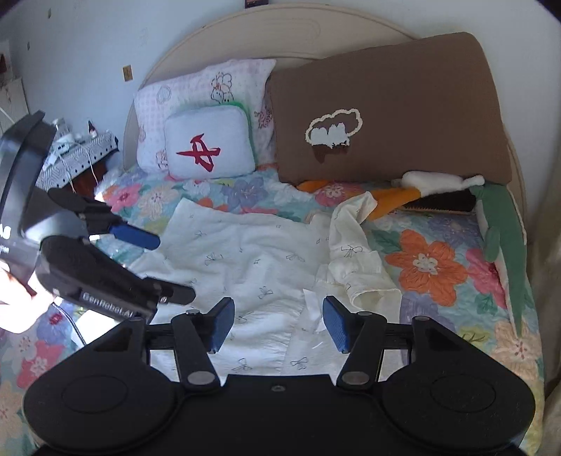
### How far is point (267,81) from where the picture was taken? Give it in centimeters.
67.0cm.

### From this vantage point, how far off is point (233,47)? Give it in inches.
26.1in.

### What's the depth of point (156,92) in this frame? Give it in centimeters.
80.1cm.

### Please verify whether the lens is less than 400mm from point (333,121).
Nope.

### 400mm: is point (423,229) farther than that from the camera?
Yep.

